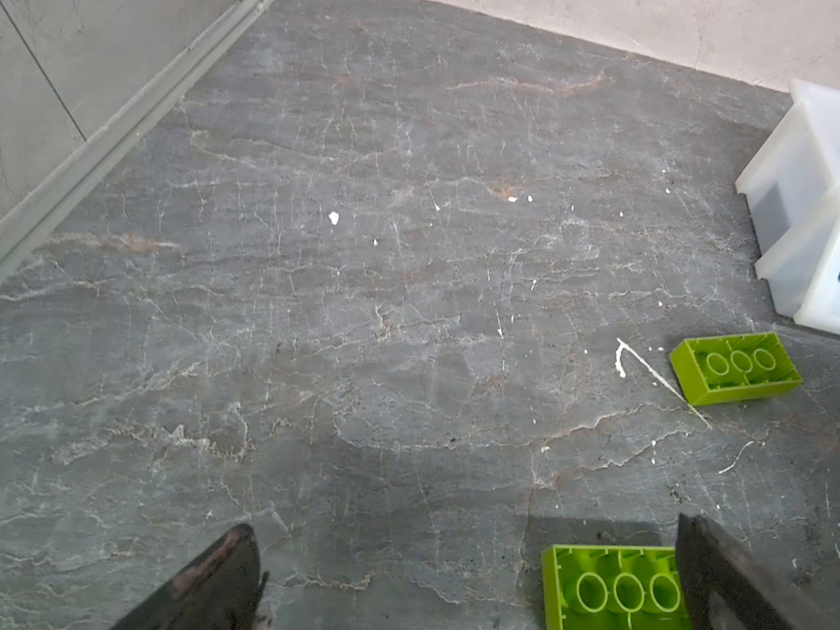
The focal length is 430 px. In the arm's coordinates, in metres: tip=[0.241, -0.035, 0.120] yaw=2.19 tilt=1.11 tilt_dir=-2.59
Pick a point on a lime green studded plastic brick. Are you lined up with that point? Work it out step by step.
Lime green studded plastic brick: pixel (734, 367)
Going straight down, the gripper lands at: (434, 603)
Gap right in the picture ≈ 0.166 m
Gap up in the picture ≈ 0.105 m
Picture right, in the arm's axes = (cos(yaw), sin(yaw)) = (cos(2.19), sin(2.19)) = (-0.580, 0.814)
Picture up, in the arm's axes = (-sin(yaw), cos(yaw)) = (-0.814, -0.580)
Move = gap right × picture right + gap up × picture up = 0.166 × (-0.580, 0.814) + 0.105 × (-0.814, -0.580) = (-0.182, 0.074) m
Goal = tip + move = (0.241, -0.035) + (-0.182, 0.074) = (0.059, 0.039) m
Length of the move = √((-0.182)² + 0.074²) = 0.196 m
Lined up (within 0.02 m)? 0.196 ≥ 0.02, so no
